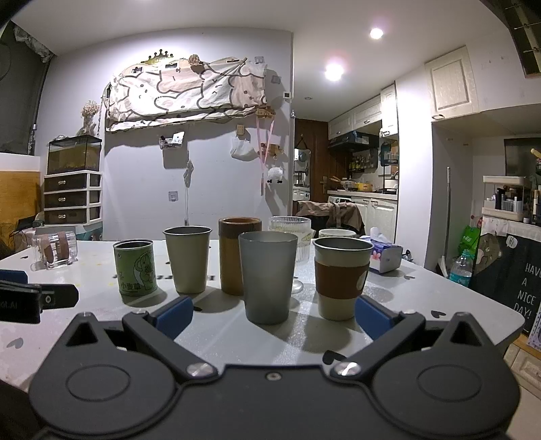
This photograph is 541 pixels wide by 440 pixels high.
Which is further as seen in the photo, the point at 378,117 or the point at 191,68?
the point at 378,117

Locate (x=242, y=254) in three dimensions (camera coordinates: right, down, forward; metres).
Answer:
(-0.043, 0.024, 0.315)

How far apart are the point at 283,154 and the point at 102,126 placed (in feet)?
3.815

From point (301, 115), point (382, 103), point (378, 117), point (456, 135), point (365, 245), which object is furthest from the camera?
point (301, 115)

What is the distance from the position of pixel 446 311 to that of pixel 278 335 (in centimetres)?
28.0

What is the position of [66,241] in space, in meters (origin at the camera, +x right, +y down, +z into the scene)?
(-0.548, 0.015, 0.490)

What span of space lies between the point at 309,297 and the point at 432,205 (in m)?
1.661

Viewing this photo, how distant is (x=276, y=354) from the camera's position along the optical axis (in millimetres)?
259

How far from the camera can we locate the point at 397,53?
1374 mm

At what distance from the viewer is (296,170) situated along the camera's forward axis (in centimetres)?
363.4

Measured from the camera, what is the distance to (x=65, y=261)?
48.4 cm

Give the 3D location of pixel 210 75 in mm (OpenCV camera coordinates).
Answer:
(-388, -940, 1240)

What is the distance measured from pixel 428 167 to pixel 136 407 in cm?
203.1

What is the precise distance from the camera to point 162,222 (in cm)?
137.2

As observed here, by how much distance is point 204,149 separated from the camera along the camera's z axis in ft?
4.407

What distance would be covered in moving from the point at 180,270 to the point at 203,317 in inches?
4.05

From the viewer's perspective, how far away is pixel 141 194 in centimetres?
131.9

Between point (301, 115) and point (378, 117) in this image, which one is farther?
point (301, 115)

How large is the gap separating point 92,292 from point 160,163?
3.700ft

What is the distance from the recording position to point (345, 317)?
332 millimetres

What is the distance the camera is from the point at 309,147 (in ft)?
11.812

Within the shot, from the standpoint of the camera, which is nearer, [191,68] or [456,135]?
[191,68]

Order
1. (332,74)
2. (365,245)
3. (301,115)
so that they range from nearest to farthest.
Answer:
(365,245) → (332,74) → (301,115)
